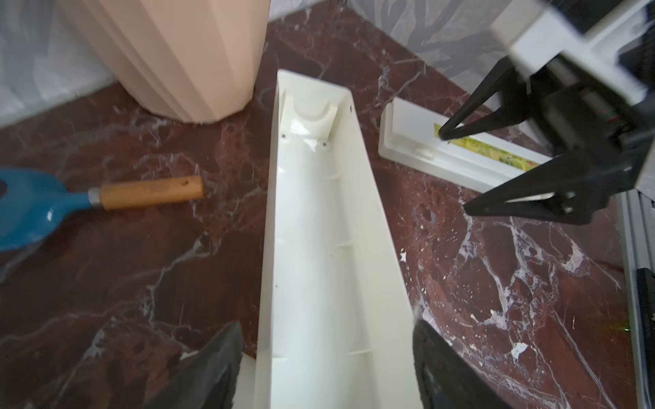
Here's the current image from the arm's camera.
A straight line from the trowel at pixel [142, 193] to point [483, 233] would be 40.7 cm long.
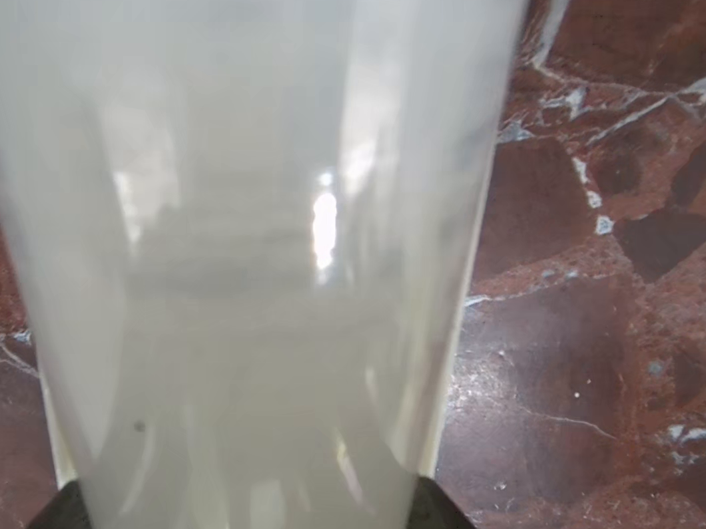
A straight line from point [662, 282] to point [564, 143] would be 6.0 cm long.
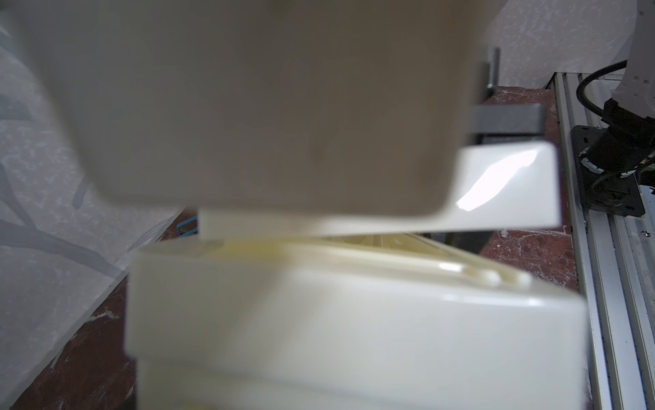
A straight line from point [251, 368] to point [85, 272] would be 57.7 cm long.
